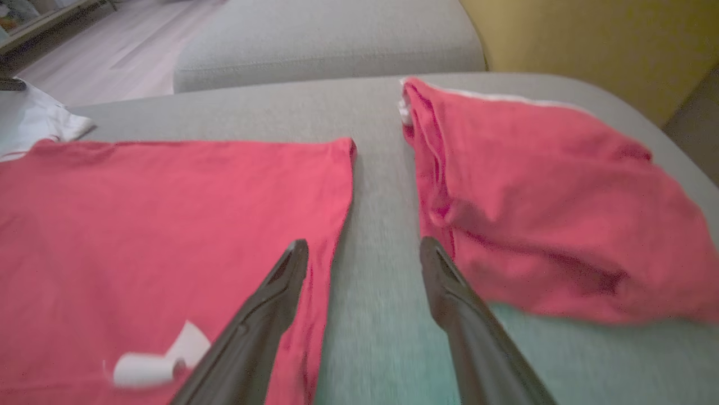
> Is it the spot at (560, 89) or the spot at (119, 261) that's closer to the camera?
the spot at (119, 261)
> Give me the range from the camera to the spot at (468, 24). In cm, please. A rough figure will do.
around 47 centimetres
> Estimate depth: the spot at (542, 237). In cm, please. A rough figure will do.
around 13 centimetres
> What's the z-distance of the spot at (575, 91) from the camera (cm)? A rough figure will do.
around 29 centimetres
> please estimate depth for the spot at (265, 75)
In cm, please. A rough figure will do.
around 44 centimetres
